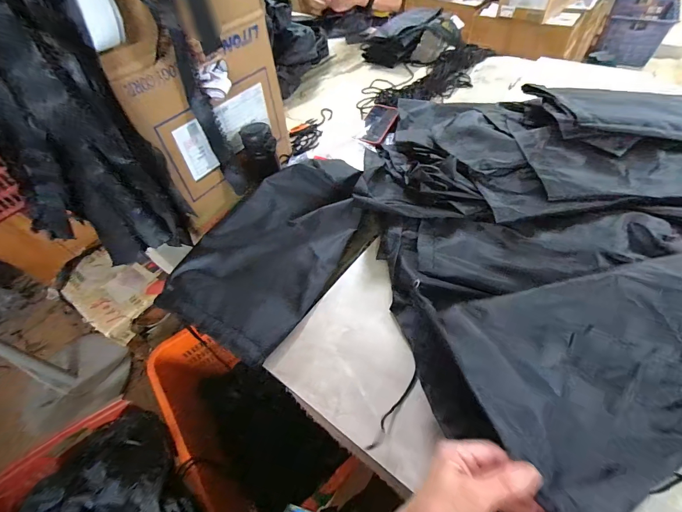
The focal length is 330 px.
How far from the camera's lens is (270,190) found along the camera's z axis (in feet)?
2.152

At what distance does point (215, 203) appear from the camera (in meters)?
0.664

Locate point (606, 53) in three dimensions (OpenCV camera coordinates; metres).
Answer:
(1.668, -1.272, 2.091)

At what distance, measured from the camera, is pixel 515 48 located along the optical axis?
1903mm

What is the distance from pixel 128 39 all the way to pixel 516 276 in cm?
63.5

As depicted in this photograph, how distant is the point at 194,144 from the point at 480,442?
0.605 m

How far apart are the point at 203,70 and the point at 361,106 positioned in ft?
1.654

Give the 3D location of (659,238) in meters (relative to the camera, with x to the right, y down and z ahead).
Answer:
(0.427, -0.024, 0.445)

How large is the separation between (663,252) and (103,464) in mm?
1087

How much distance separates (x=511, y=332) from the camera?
420mm

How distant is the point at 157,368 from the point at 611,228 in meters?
1.096

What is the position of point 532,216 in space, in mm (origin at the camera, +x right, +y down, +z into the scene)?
(285, -59, 493)

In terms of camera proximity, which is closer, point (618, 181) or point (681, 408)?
point (681, 408)

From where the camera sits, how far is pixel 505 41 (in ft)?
6.319

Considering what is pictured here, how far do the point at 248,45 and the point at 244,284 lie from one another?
426 mm

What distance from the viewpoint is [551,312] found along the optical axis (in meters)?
0.416

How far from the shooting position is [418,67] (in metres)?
1.094

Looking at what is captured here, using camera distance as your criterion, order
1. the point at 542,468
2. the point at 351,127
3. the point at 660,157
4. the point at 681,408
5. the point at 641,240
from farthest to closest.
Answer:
the point at 351,127, the point at 660,157, the point at 641,240, the point at 681,408, the point at 542,468

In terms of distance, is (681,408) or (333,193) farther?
(333,193)

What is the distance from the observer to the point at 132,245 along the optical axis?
1.893 ft

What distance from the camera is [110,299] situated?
0.892 meters

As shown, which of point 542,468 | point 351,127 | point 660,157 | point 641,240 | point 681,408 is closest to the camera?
point 542,468
